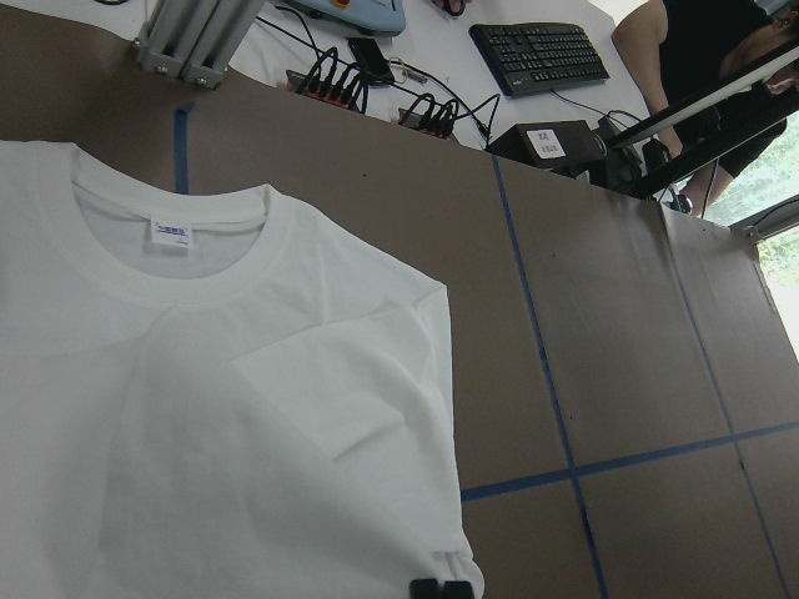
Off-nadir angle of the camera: 44 degrees
